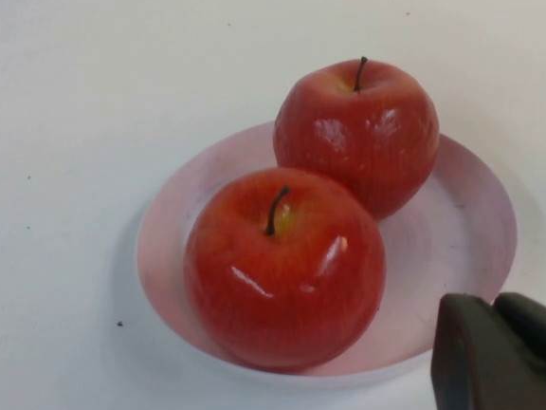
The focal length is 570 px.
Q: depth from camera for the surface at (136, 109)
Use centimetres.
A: Approx. 42.9 cm.
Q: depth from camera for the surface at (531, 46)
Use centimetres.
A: Approx. 42.6 cm.
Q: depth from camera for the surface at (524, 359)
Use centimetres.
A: Approx. 8.5 cm.
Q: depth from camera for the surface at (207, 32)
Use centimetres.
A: Approx. 51.1 cm.
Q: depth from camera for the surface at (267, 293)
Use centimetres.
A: Approx. 20.6 cm.
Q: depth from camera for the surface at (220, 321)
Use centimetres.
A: Approx. 21.7 cm.
